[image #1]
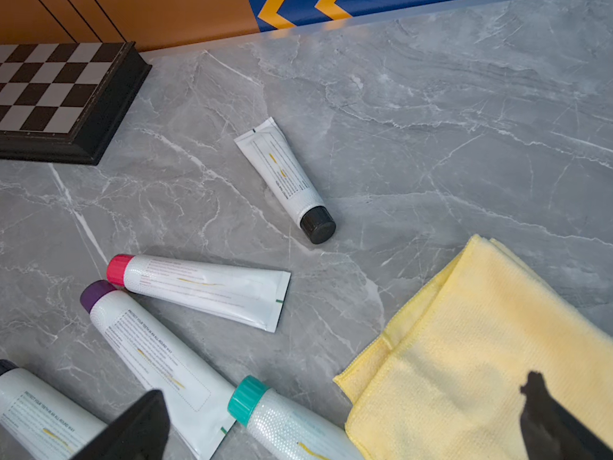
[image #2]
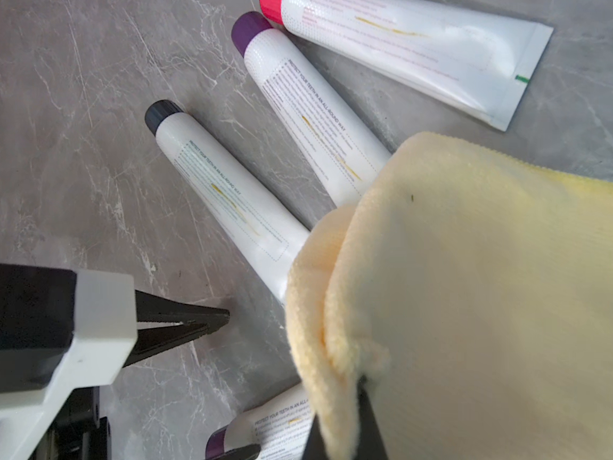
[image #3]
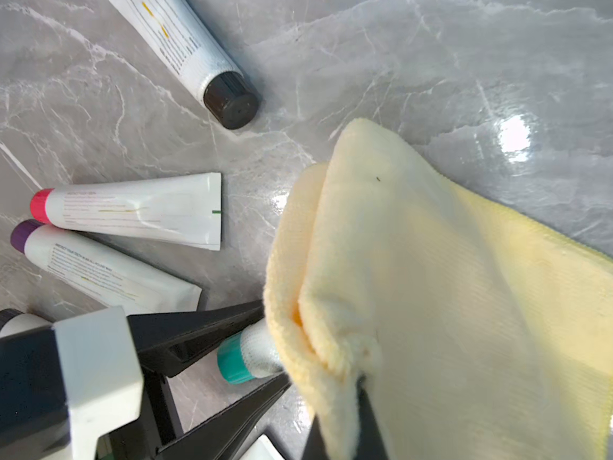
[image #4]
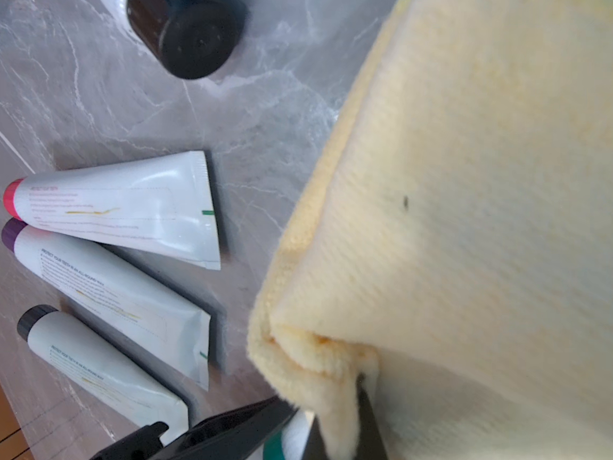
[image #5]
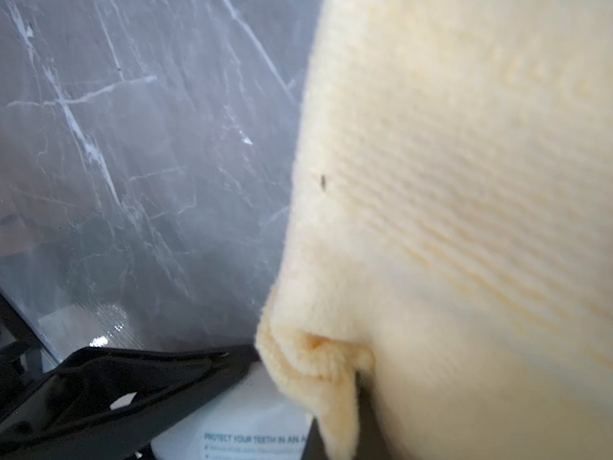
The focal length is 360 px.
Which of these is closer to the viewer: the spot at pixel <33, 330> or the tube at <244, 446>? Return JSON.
{"estimate": "tube at <244, 446>"}
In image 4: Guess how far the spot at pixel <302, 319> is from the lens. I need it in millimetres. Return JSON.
{"estimate_mm": 93}
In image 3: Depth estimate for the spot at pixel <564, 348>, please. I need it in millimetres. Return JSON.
{"estimate_mm": 165}
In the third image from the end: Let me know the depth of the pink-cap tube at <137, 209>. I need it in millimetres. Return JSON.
{"estimate_mm": 268}
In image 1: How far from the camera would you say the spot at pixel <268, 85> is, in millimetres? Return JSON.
{"estimate_mm": 446}
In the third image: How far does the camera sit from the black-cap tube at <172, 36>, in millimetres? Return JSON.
{"estimate_mm": 229}
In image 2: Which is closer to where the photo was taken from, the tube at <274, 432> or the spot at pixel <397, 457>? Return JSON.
{"estimate": "spot at pixel <397, 457>"}
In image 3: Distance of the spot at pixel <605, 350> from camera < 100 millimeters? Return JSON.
{"estimate": false}
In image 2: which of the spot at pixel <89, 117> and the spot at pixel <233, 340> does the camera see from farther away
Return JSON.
{"estimate": "spot at pixel <89, 117>"}
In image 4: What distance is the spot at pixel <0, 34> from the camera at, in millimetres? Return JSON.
{"estimate_mm": 246}
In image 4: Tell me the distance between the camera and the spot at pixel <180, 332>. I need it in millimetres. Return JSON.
{"estimate_mm": 202}
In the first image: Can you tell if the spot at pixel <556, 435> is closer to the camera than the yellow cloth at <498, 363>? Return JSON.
{"estimate": true}
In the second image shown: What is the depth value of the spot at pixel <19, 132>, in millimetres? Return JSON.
{"estimate_mm": 464}
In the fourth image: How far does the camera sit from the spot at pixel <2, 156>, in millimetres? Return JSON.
{"estimate_mm": 310}
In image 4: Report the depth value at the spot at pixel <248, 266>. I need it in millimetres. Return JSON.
{"estimate_mm": 166}
